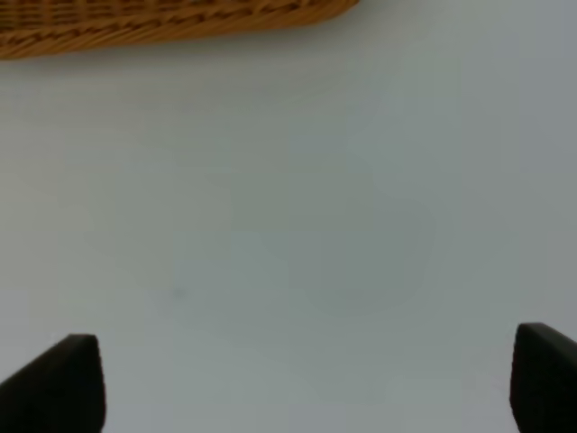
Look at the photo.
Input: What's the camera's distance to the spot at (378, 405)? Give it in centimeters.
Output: Looks like 36.4 centimeters.
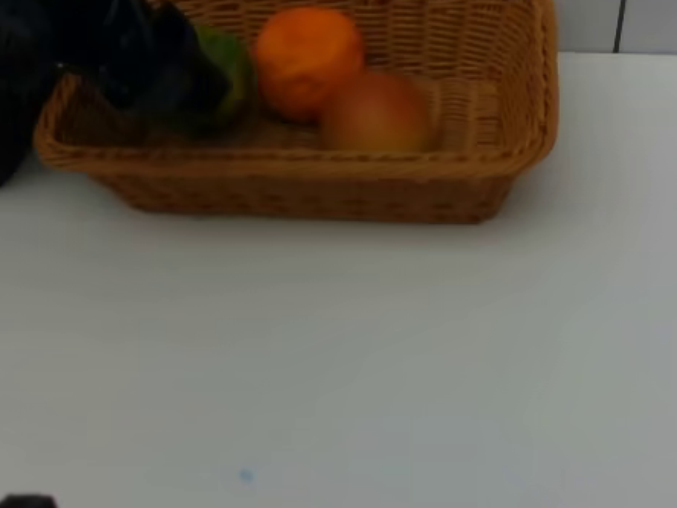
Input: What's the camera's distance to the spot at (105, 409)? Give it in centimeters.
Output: Looks like 48.2 centimeters.
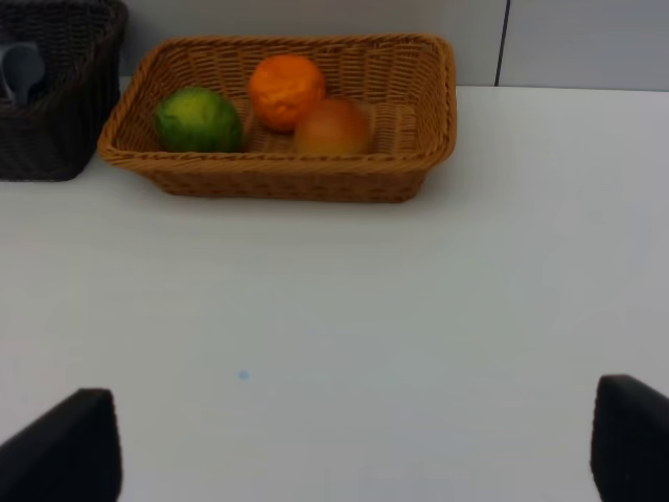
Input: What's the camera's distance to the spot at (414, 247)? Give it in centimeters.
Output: Looks like 52.9 centimeters.
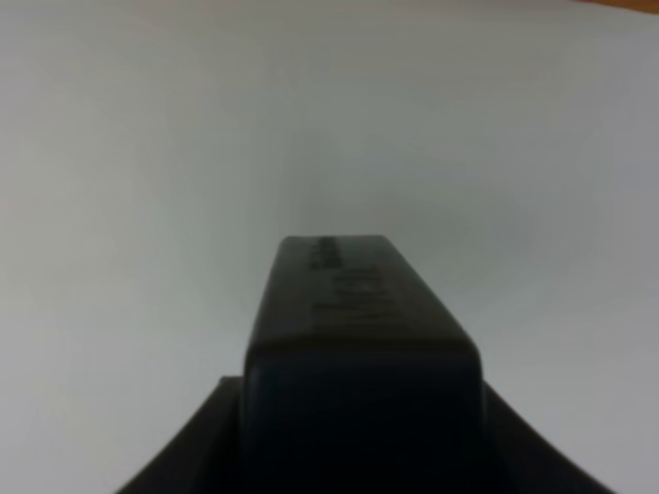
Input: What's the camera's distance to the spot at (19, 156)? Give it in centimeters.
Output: Looks like 23.4 centimeters.
